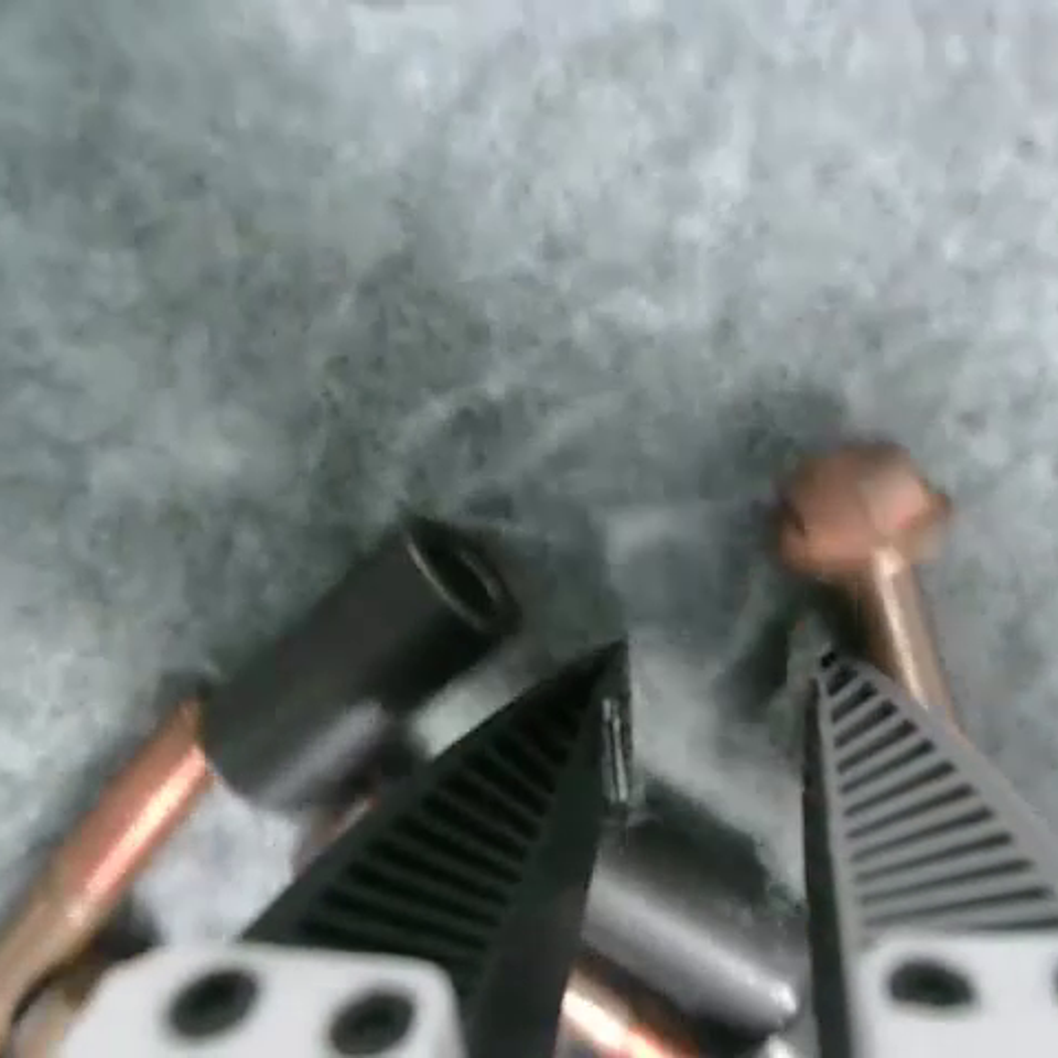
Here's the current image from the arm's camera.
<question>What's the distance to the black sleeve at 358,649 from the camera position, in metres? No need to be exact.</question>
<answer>Around 0.10 metres.</answer>
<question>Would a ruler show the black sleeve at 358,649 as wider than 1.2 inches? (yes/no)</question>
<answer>No</answer>
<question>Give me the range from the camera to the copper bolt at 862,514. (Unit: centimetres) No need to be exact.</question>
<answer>Roughly 11 centimetres from the viewpoint.</answer>
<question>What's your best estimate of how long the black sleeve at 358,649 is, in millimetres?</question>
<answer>Probably 38 millimetres.</answer>
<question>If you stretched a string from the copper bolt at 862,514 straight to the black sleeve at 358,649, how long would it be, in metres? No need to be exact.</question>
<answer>Just about 0.06 metres.</answer>
